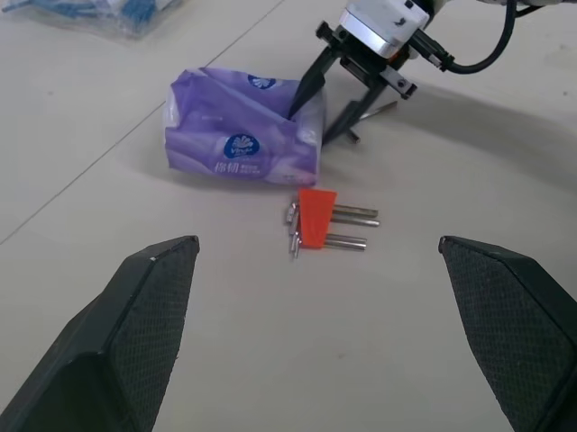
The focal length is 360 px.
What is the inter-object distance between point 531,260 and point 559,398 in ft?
0.09

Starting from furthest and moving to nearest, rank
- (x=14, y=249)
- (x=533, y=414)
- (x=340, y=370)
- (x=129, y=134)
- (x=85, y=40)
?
(x=85, y=40), (x=129, y=134), (x=14, y=249), (x=340, y=370), (x=533, y=414)

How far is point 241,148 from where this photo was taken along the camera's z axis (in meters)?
0.27

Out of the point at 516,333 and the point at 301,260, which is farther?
the point at 301,260

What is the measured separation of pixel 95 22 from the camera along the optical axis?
44.1 cm

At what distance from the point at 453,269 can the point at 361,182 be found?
0.19m

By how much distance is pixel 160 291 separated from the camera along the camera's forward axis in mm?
75

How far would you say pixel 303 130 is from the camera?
0.27m

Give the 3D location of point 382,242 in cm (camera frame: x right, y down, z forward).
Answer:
(6.6, 1.6, 25.1)

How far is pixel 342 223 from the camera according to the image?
10.28 inches

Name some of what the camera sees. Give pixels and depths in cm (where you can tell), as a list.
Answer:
- loose hex key [374,109]
- purple tissue packet [236,136]: 26.6 cm

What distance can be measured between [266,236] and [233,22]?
0.34 meters

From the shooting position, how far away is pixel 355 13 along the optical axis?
0.807 ft

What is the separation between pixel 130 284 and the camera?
0.226 ft

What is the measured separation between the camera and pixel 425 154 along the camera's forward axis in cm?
30.6

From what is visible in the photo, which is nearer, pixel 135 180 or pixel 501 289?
pixel 501 289

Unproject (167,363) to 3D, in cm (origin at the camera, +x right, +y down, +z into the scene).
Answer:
(-2.7, 3.2, 7.8)

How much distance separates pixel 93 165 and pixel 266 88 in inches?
6.26
